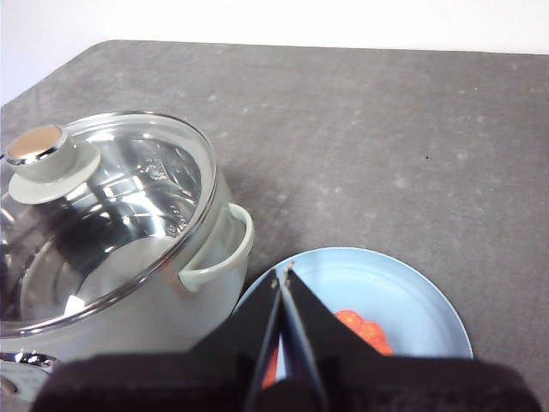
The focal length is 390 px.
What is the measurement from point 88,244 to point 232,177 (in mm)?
191

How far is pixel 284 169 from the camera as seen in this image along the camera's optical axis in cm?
51.6

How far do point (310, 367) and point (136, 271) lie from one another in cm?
38.4

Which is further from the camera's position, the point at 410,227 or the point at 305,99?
the point at 305,99

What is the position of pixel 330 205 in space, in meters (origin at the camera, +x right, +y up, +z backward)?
(0.059, -0.001, -0.458)

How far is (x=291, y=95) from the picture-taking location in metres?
0.643

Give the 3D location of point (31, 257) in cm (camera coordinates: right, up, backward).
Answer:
(-23.9, -5.0, -37.1)

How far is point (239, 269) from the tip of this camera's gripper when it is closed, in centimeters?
22.2

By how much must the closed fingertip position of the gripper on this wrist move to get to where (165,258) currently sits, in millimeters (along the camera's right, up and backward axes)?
(-78, -10, -127)

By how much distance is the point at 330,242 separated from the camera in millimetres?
421

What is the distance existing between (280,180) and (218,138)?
146mm

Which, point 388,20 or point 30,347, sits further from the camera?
point 388,20

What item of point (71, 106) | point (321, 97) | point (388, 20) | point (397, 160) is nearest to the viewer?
point (397, 160)

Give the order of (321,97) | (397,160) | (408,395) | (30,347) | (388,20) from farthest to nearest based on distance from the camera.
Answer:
1. (388,20)
2. (321,97)
3. (397,160)
4. (30,347)
5. (408,395)

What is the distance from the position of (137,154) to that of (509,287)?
0.378 m

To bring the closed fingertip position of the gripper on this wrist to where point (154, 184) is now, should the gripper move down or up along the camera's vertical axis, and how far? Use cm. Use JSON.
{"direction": "up", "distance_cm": 4.8}

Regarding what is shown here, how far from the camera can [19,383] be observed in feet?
0.890

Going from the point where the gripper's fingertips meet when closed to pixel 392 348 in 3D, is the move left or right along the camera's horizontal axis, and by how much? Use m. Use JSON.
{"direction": "right", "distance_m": 0.095}

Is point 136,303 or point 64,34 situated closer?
point 136,303

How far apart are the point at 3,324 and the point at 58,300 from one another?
0.443ft

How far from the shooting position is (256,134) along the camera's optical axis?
581 mm

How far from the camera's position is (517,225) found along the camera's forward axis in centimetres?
39.7

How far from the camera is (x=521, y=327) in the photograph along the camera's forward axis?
32.7 centimetres

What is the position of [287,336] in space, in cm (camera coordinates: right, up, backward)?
(0.2, -3.6, -10.5)

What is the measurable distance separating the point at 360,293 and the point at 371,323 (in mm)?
73

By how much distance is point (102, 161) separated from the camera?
0.396 m

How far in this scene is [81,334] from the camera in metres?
0.248
